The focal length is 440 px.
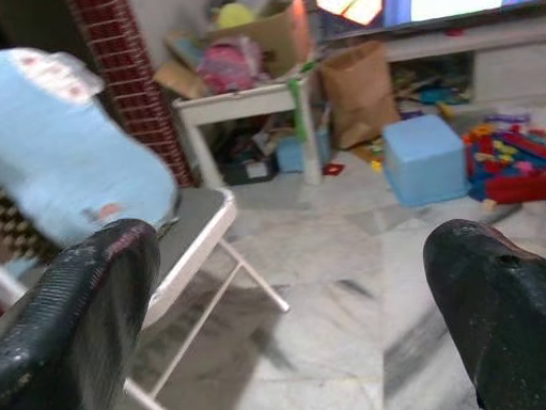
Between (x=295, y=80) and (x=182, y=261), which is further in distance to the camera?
(x=295, y=80)

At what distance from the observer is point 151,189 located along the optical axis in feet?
2.78

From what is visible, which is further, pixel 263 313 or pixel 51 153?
pixel 263 313

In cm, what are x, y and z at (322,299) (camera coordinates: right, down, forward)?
(12.9, 25.4, 115.6)

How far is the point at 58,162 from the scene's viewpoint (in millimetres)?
774

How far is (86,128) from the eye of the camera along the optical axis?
838mm

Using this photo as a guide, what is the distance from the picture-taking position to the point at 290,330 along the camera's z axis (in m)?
1.09

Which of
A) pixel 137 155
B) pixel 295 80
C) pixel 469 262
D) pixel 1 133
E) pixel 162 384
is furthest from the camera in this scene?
pixel 295 80

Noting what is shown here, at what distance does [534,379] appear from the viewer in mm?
65

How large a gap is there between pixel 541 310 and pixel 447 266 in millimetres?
29

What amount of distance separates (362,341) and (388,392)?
0.458 feet

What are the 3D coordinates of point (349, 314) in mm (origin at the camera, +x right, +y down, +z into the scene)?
(193, 279, 1097)

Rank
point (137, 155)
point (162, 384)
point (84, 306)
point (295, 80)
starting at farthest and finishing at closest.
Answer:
1. point (295, 80)
2. point (162, 384)
3. point (137, 155)
4. point (84, 306)

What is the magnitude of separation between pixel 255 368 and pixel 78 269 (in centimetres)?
102.8

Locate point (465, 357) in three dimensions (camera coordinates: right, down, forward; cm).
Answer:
(3.8, 3.0, 8.6)

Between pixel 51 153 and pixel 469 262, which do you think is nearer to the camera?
pixel 469 262

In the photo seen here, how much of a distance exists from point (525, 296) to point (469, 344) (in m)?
0.02

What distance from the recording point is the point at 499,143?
1.49 m

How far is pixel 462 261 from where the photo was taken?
3.37 inches

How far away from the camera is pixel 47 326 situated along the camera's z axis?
0.190 feet

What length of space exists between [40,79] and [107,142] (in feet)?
0.54

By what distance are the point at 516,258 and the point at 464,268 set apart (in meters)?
0.01

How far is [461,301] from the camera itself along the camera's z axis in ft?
0.28
